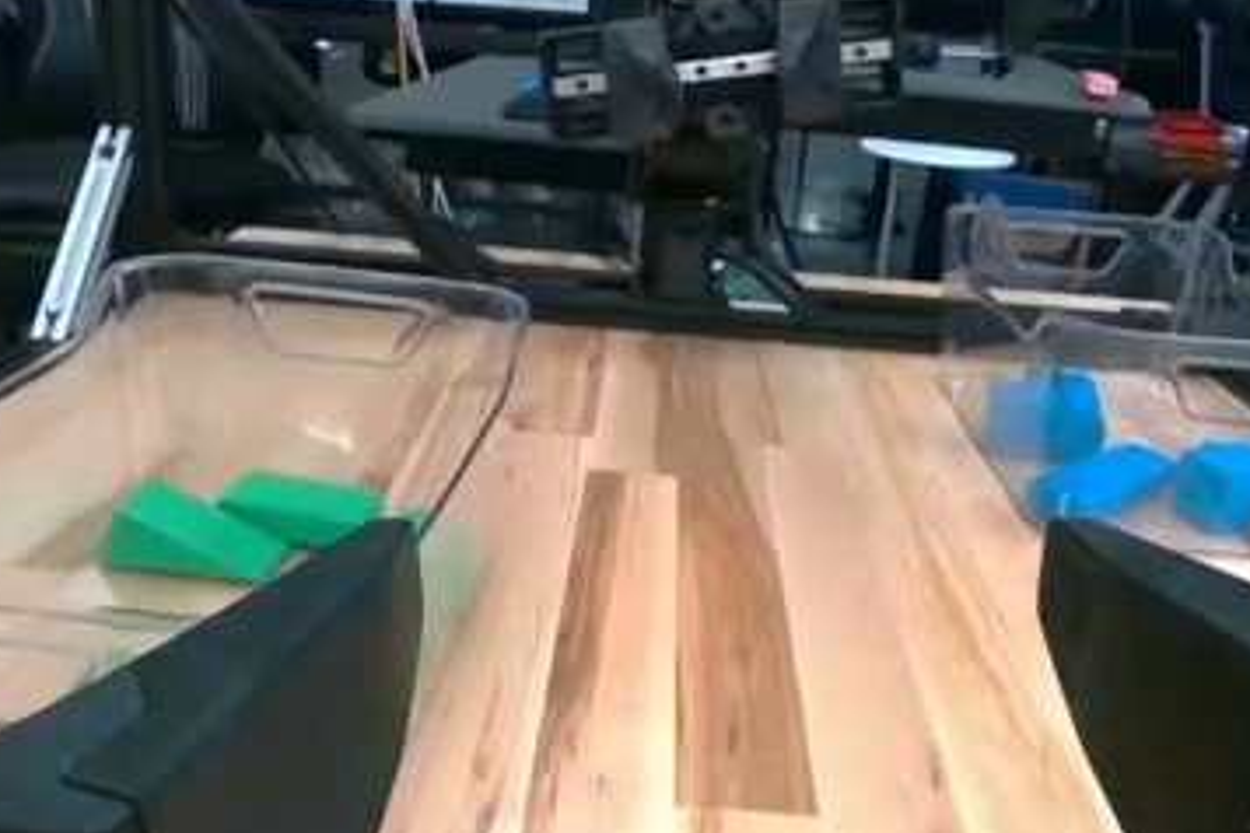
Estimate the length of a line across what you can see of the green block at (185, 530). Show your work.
True size ≈ 6.3 cm
Edge pixels: (113, 521), (283, 542)
Apparent size = √((283 − 113)² + (542 − 521)²) = 171 px
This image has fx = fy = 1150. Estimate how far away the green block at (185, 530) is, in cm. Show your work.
Distance = focal length × true size / apparent size = 1150 × 6.3 / 171 = 42.4 cm
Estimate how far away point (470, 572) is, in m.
0.462
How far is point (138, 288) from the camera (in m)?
0.752
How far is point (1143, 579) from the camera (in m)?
0.090
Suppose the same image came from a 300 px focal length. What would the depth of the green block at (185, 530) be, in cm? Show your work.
Distance = focal length × true size / apparent size = 300 × 6.3 / 171 = 11.1 cm
